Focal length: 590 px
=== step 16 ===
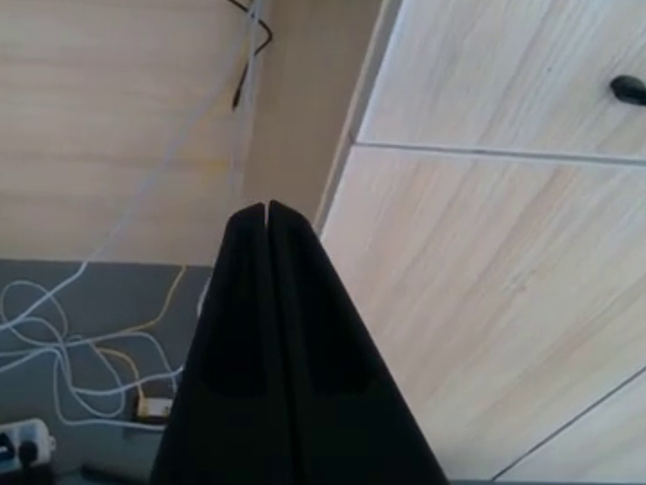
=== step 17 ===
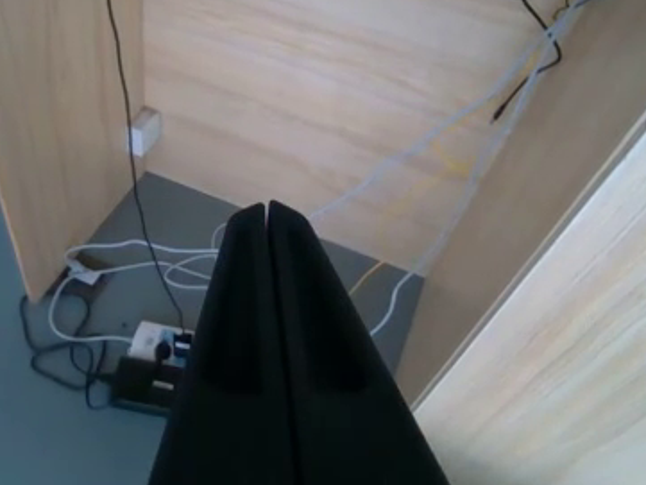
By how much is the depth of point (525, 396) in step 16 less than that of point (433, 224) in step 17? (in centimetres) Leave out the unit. 46.5
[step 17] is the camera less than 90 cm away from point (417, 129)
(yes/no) No.
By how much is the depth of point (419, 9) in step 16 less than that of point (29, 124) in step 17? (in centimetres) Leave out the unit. 52.0
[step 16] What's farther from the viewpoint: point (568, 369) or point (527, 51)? point (568, 369)
